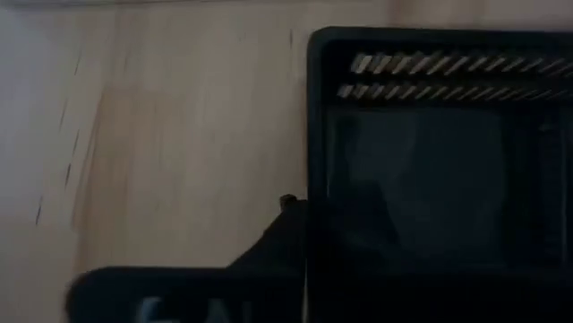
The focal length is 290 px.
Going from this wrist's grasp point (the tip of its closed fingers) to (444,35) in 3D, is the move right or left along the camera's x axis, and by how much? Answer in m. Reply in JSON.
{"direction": "right", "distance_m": 0.048}

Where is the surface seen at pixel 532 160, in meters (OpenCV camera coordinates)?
(0.133, -0.002, 0.156)

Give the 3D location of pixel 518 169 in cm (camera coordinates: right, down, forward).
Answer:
(12.5, 0.3, 15.6)

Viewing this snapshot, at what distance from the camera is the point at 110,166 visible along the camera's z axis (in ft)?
0.477

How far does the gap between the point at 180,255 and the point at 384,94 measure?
130mm

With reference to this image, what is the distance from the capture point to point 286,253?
0.213 feet

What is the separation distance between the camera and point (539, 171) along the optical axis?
15.6 cm

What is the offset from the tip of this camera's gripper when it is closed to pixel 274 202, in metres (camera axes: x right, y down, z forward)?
(-0.017, 0.001, 0.040)

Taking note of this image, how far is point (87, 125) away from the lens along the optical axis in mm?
145

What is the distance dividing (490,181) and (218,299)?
169 mm

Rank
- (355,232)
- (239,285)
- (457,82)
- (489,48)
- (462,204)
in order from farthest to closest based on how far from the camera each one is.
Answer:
(462,204), (457,82), (489,48), (355,232), (239,285)

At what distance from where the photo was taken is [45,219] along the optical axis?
0.468ft

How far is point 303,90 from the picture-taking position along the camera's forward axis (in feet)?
0.497

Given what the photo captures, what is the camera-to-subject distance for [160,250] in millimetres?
145

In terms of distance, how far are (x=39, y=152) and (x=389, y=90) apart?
0.576 feet

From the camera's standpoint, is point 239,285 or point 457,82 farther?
point 457,82

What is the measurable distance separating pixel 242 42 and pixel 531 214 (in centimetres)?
18.0

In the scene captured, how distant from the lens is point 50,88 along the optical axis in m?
0.145

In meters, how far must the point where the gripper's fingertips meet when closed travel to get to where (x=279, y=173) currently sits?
0.045

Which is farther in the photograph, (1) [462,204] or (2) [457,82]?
(1) [462,204]

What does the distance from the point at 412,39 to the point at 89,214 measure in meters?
0.166

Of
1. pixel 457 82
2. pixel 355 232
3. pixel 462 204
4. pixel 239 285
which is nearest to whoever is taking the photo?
pixel 239 285

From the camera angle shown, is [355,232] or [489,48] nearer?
[355,232]

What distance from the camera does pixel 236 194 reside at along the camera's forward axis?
0.148 metres

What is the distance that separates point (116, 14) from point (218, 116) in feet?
0.243

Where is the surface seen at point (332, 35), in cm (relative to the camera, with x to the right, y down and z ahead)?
(1.6, -4.7, 10.5)

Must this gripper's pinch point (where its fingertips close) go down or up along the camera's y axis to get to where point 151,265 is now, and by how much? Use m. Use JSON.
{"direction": "down", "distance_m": 0.032}
